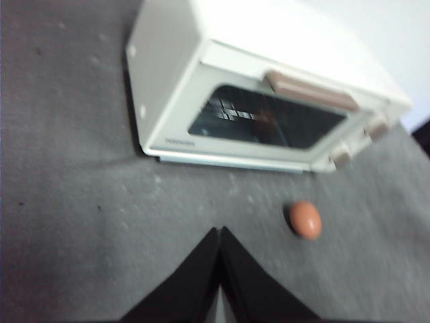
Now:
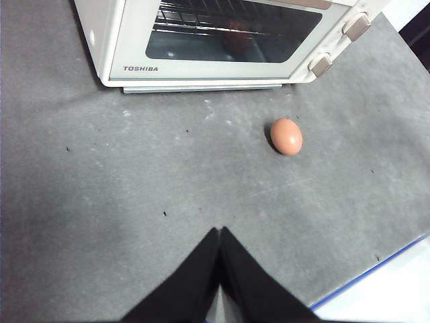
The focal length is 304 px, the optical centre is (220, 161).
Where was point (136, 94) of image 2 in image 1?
[169, 163]
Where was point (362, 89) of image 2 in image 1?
[377, 182]
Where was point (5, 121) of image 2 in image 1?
[48, 174]
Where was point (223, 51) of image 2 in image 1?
[251, 134]
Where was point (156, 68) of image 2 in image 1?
[191, 143]
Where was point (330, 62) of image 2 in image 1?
[350, 157]
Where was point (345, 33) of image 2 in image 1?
[365, 132]
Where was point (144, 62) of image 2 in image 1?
[183, 136]
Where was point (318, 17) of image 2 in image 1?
[341, 117]
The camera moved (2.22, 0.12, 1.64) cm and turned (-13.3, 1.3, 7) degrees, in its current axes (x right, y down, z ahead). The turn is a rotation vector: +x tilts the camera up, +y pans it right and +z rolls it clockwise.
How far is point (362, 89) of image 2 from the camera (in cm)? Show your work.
In image 1: (377, 182)
Lens distortion: small
Without the rotation = (377, 182) rotated by (13.3, -1.3, -7) degrees = (368, 92)
Parallax in x = 368 - 362 = 6 px, too small to triangulate
Estimated depth: about 68.2 cm
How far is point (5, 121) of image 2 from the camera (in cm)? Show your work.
In image 1: (48, 174)
Lens distortion: small
Without the rotation = (48, 174) rotated by (13.3, -1.3, -7) degrees = (36, 125)
Parallax in x = 36 - 5 = 31 px
Pixels from centre = 36 - 220 = -184 px
Depth = (focal length * move right - pixels from centre * move ahead) / parallax = (304 * 2.22 - (-184) * 1.64) / 31 = (674.88 - (-301.76)) / 31 = 976.64 / 31 = 31.5 cm
